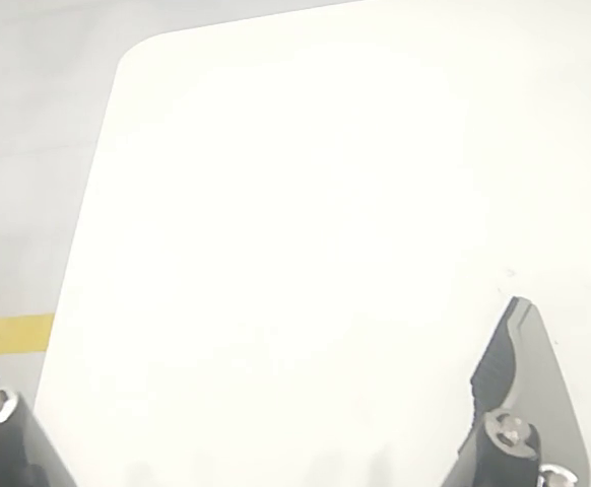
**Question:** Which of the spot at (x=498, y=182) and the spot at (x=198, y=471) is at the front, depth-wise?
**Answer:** The spot at (x=198, y=471), it seems.

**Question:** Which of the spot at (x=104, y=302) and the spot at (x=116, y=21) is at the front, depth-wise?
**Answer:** The spot at (x=104, y=302), it seems.

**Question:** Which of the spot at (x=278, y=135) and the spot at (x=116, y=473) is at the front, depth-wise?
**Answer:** The spot at (x=116, y=473), it seems.

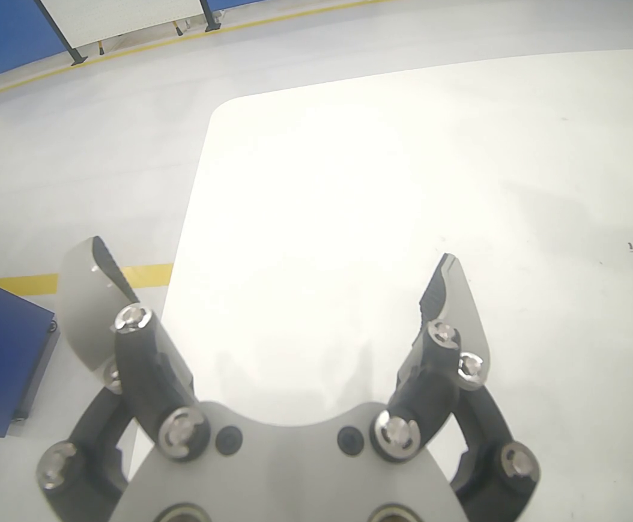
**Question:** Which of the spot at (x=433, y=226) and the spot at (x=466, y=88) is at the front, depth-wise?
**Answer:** The spot at (x=433, y=226), it seems.

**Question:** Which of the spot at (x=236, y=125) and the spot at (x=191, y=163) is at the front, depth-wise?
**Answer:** The spot at (x=236, y=125), it seems.

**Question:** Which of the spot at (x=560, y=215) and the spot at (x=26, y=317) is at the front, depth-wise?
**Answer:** The spot at (x=560, y=215), it seems.

